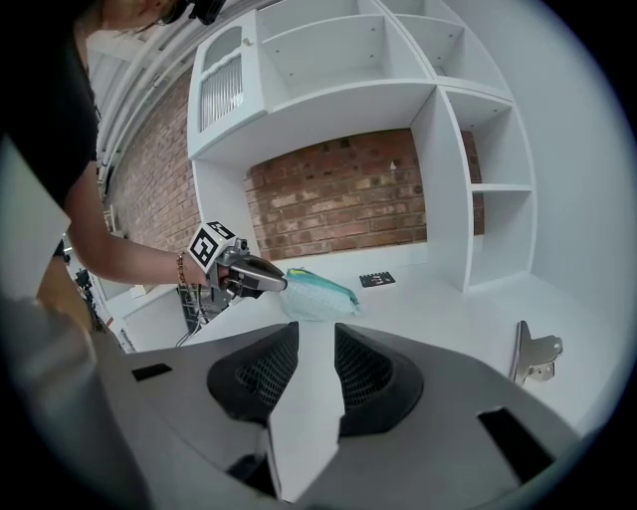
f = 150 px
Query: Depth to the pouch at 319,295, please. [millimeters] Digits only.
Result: 273
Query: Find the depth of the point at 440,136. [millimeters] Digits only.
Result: 256
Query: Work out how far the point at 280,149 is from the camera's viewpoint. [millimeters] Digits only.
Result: 484
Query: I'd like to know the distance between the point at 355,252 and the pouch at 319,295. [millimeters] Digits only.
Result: 319
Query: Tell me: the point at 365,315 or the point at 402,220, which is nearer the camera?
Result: point at 365,315
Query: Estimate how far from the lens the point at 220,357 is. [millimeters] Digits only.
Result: 45
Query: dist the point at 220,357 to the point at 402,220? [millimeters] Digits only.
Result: 670
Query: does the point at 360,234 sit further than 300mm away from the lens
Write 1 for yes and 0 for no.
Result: 1
